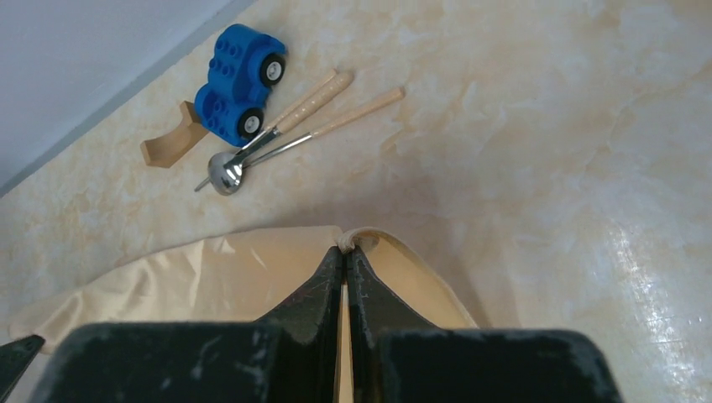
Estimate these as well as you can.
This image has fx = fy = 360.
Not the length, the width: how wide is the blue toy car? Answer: 2.0in
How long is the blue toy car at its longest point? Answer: 3.7in
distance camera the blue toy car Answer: 11.3in
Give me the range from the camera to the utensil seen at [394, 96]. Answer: 10.3in
